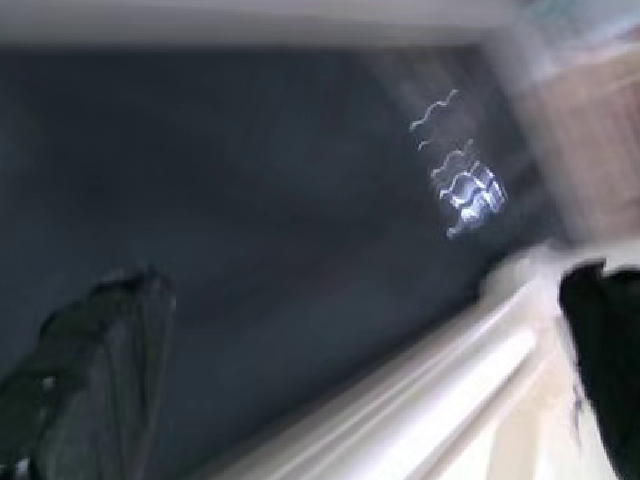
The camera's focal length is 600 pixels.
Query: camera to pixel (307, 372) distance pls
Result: 27.7 cm
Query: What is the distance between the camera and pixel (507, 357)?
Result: 35.3 cm
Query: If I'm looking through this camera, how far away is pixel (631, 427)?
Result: 8.0 cm
